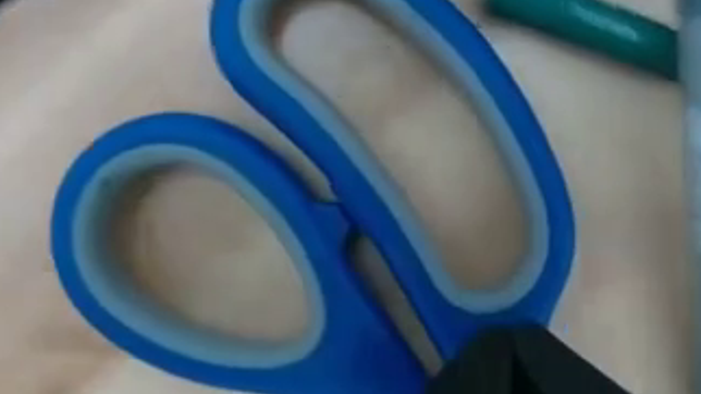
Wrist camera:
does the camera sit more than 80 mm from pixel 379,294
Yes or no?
Yes.
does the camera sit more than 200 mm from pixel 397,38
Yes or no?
No.
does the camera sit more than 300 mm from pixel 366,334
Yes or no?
No.
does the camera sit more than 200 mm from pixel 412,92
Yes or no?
No.
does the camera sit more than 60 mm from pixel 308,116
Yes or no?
Yes.
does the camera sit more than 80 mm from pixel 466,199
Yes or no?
Yes.
